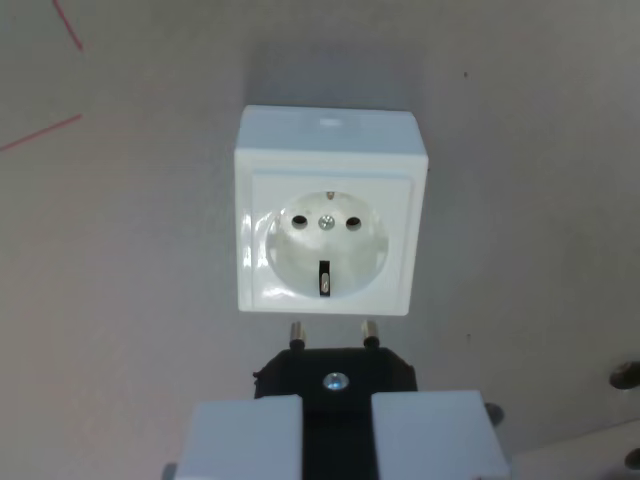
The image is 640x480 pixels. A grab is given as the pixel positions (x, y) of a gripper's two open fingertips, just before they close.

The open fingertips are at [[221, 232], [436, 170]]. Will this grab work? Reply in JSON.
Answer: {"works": true}

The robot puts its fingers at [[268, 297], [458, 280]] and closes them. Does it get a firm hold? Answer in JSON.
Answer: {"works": false, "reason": "slips"}

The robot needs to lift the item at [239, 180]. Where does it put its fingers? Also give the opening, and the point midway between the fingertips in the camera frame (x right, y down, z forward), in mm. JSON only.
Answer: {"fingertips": [[213, 203], [436, 207]], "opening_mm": 82, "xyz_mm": [1, -15, 222]}

